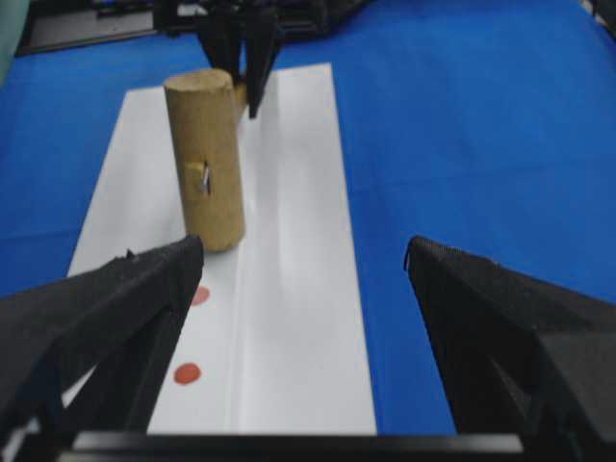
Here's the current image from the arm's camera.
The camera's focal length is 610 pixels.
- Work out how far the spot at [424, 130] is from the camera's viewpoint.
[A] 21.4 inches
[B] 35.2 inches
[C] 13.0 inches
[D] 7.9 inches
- A
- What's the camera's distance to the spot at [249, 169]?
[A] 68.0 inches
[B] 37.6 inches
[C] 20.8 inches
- C
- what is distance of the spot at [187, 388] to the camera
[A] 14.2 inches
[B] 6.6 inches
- A
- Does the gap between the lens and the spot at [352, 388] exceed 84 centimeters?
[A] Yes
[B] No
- B
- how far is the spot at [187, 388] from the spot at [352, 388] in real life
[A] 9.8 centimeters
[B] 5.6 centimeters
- A
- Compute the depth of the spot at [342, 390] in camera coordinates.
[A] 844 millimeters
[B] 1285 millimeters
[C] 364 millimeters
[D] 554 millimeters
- C
